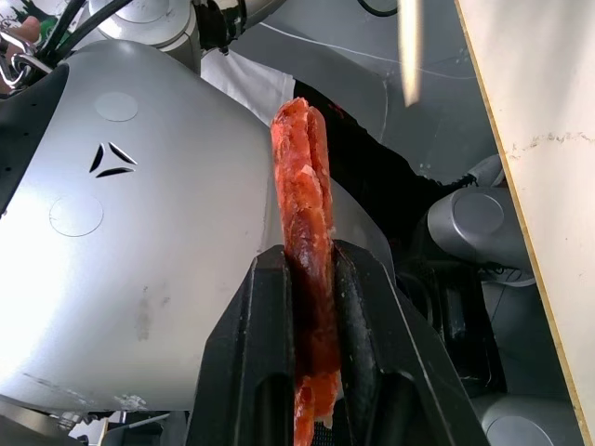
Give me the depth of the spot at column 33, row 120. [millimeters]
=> 170 millimeters
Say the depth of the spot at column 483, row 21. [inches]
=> 11.9 inches
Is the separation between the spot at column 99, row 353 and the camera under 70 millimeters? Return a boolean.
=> false
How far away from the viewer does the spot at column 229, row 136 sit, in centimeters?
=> 21.2 centimeters
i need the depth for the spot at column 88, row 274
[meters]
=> 0.149 meters
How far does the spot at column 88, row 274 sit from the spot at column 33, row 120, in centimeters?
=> 8.1 centimeters
